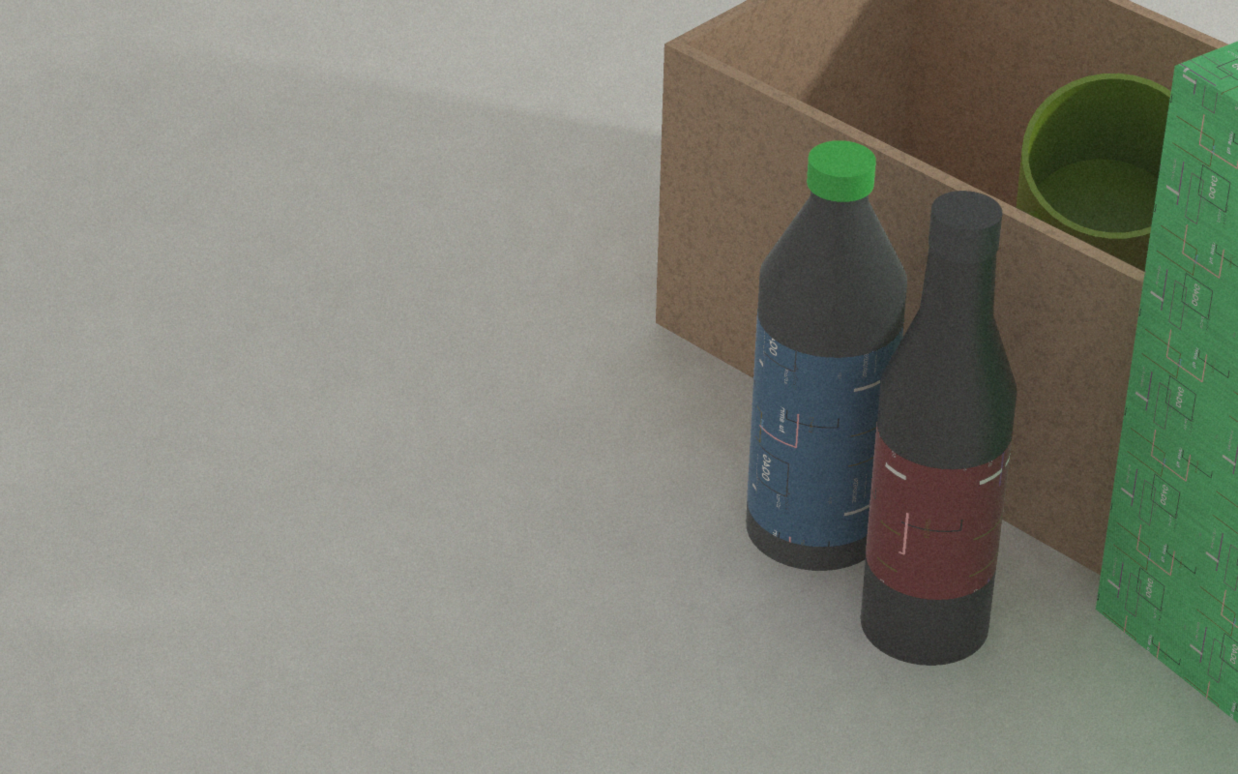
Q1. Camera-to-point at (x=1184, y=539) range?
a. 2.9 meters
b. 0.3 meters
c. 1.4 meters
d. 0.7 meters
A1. c.

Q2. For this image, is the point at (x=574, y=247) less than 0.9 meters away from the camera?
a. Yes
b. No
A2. b.

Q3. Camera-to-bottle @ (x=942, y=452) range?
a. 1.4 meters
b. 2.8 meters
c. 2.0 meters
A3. a.

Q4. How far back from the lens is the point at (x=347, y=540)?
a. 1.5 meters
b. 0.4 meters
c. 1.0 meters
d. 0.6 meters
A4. a.

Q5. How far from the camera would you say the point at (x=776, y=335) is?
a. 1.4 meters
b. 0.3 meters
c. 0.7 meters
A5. a.

